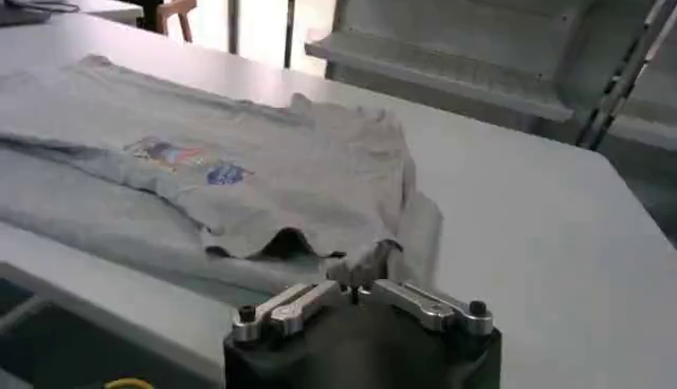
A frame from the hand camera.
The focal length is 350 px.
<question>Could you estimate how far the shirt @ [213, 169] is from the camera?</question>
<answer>0.361 m</answer>
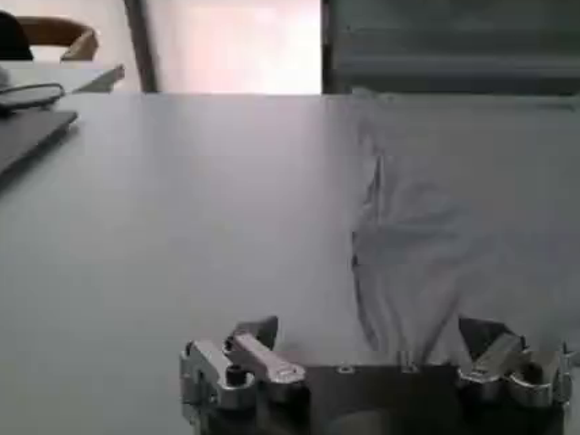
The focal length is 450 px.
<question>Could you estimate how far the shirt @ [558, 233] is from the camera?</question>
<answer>0.297 m</answer>
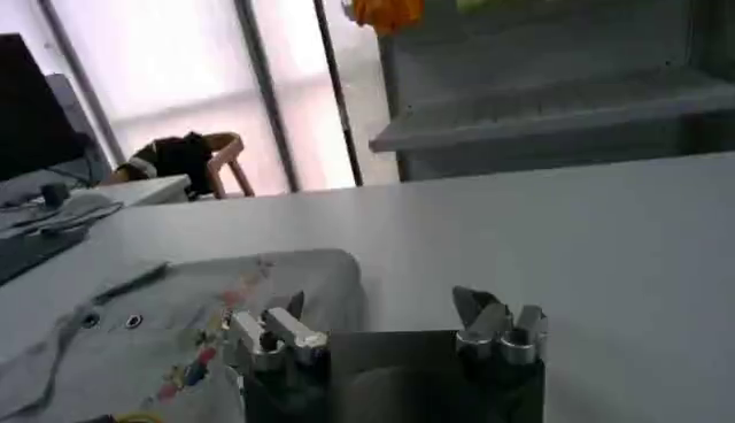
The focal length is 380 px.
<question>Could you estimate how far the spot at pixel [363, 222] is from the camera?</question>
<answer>0.465 m</answer>
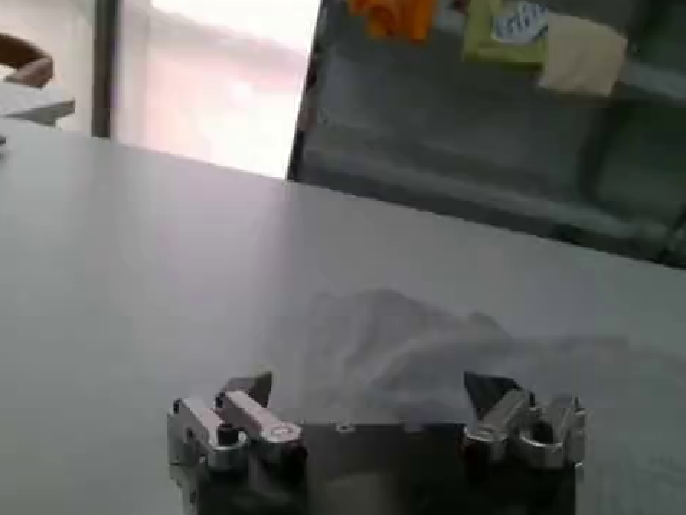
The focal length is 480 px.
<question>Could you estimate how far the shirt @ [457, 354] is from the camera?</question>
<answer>0.303 m</answer>
